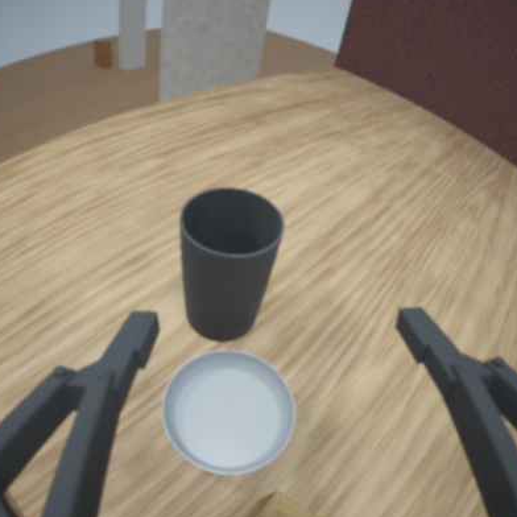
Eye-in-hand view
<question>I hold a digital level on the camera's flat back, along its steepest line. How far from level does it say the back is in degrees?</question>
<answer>44</answer>
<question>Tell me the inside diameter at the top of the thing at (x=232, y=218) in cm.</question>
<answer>6.0</answer>
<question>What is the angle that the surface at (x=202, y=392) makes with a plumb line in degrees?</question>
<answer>90</answer>
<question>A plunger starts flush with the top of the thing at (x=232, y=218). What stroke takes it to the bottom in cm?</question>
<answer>9.6</answer>
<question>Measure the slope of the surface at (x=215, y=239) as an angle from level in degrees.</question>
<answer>88</answer>
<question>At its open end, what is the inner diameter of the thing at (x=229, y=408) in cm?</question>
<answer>8.3</answer>
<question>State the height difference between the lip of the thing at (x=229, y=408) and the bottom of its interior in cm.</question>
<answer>1.6</answer>
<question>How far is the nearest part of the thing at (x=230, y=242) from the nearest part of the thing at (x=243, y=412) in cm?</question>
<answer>1.7</answer>
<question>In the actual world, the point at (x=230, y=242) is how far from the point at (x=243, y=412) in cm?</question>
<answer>12.4</answer>
